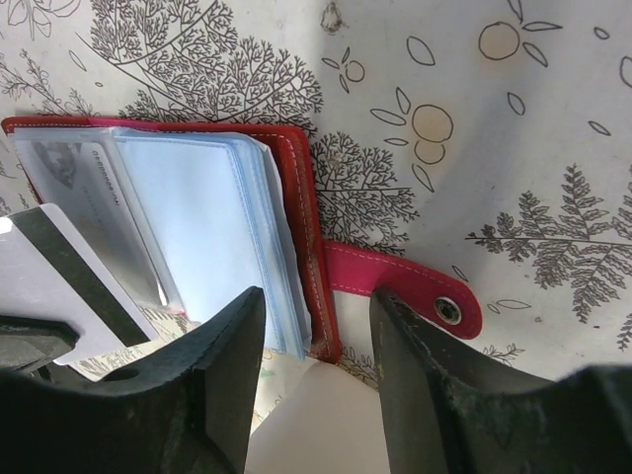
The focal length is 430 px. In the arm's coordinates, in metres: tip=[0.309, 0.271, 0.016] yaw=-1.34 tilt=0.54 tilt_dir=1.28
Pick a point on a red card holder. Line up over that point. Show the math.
Red card holder: at (340, 267)
Spot straight below the gripper: (324, 284)
Gap right in the image ≈ 0.005 m
Gap up in the image ≈ 0.006 m
Image right, in the arm's axes = (cos(yaw), sin(yaw)) = (cos(-1.34), sin(-1.34)) = (0.229, -0.973)
Image up, in the arm's axes = (-sin(yaw), cos(yaw)) = (0.973, 0.229)
Move = gap right · image right + gap up · image up = 0.005 · (0.229, -0.973) + 0.006 · (0.973, 0.229) = (0.007, -0.003) m
New position = tip + move = (0.309, 0.271) + (0.007, -0.003) = (0.316, 0.268) m
Distance to move = √(0.007² + (-0.003)²) = 0.008 m
Lined up to begin with (within 0.02 m)? 0.008 < 0.02, so yes
